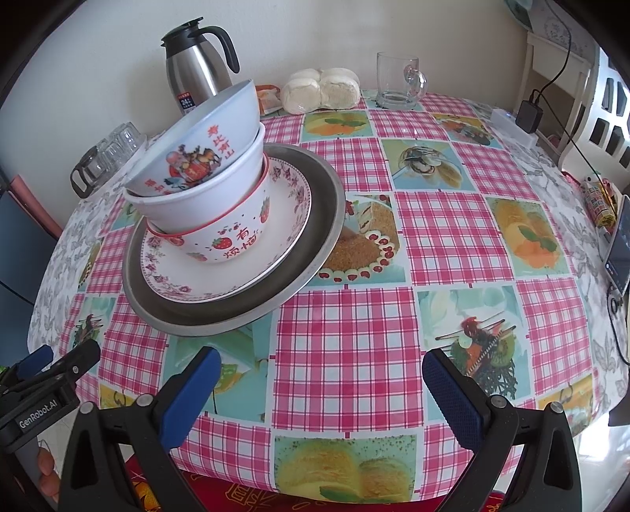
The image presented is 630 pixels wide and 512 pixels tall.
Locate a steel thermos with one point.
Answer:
[197, 63]

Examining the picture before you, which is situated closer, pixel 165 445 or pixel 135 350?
pixel 165 445

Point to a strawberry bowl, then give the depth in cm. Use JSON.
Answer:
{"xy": [236, 240], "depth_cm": 17.6}

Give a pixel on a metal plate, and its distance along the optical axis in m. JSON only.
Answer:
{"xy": [315, 189], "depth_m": 0.210}

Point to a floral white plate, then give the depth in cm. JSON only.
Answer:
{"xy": [291, 221], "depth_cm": 21.6}

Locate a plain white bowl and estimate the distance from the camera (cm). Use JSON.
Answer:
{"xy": [205, 201], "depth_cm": 12.8}

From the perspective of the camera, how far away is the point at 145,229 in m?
0.214

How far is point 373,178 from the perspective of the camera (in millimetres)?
281

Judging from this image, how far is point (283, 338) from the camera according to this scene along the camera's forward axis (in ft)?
0.672

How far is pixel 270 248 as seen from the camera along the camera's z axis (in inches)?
8.24

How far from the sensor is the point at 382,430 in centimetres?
15.8

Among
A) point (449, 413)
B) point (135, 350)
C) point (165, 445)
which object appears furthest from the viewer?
point (135, 350)

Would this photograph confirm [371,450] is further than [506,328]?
No

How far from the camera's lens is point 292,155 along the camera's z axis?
0.241 meters

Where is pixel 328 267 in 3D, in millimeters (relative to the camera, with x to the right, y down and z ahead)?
(9, -10, 231)

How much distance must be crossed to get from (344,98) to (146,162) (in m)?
0.371

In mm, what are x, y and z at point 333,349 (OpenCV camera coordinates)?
(12, 60, 195)

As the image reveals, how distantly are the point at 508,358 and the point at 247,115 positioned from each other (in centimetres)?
27.9

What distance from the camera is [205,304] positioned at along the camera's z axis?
0.165 m

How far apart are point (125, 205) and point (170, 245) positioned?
11.35 inches

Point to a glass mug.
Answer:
(398, 83)

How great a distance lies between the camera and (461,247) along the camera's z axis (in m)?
0.222

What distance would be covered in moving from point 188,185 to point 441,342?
0.722 ft
